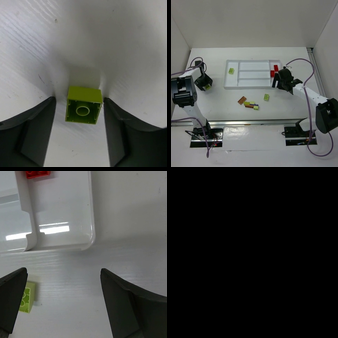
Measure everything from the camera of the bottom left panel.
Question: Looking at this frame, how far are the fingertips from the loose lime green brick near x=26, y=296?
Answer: The gap between the jaw tips and the loose lime green brick near x=26, y=296 is about 11.3 cm.

